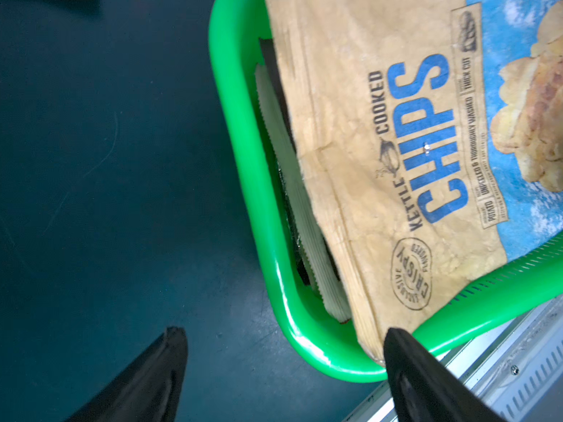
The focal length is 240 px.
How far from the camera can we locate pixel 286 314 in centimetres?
13.9

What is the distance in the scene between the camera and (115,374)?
8.08 inches

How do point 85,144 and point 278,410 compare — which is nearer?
point 85,144

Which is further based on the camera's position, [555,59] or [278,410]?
[278,410]

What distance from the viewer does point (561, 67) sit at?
0.164m

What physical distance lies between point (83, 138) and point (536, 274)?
1.228 ft

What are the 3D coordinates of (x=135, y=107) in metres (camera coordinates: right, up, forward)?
(-0.129, 0.086, 0.216)

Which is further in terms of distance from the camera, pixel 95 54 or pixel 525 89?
pixel 95 54

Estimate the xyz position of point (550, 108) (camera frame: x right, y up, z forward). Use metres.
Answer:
(0.197, 0.070, 0.171)

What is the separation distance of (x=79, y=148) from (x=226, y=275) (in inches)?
6.33

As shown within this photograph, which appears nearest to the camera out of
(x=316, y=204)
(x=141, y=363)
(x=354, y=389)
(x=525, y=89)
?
(x=141, y=363)

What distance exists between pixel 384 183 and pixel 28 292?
0.280m

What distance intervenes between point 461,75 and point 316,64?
107mm

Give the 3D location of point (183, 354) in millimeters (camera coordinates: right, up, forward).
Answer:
(-39, -53, 98)

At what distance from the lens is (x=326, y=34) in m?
0.139

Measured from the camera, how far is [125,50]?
0.216m

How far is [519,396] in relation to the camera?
0.283 meters

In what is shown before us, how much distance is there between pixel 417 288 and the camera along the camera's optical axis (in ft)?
0.528

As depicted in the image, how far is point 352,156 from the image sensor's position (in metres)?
0.154

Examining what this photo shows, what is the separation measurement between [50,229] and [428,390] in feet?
0.873

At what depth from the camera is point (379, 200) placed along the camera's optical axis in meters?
0.156

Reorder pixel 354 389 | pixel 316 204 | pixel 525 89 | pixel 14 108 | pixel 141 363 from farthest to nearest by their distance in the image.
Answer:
pixel 354 389 → pixel 14 108 → pixel 525 89 → pixel 316 204 → pixel 141 363

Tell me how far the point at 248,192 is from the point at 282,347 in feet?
0.537
